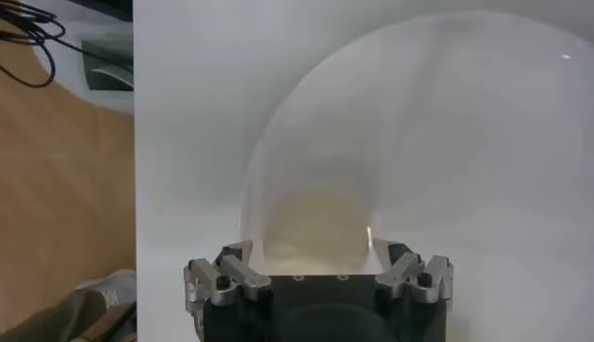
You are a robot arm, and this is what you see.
From the lens, pixel (491, 277) is about 238 millimeters away.
Of pixel (151, 223) and pixel (91, 54), the camera is closer to pixel (151, 223).
Between pixel (167, 31) and pixel (79, 230), the one more in the foreground is pixel (167, 31).
Pixel (79, 230) and pixel (91, 54) sit about 643 millimeters from each other.
The distance between the lens and pixel (408, 295) is 147 millimeters.
From the viewpoint of this photo, pixel (161, 70) is 248 millimeters away.
